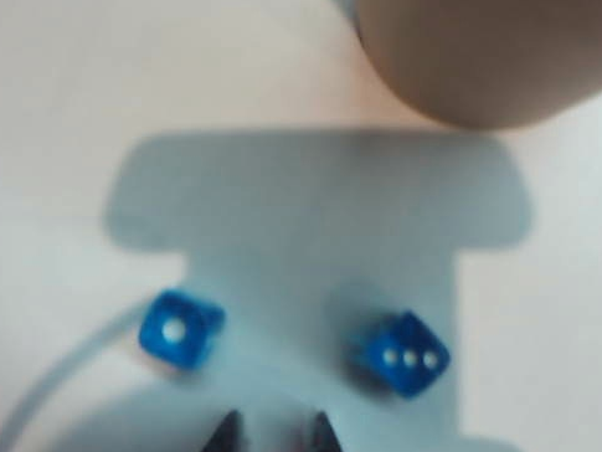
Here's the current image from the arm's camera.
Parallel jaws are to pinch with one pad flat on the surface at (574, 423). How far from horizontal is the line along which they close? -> 90 degrees.
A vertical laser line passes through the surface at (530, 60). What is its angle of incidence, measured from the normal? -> 84 degrees.
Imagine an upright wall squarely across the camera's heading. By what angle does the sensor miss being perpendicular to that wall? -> 7 degrees.
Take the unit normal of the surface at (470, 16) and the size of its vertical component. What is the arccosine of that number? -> 83 degrees.
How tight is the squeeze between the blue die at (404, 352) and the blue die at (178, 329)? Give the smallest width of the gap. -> 2.6 centimetres.
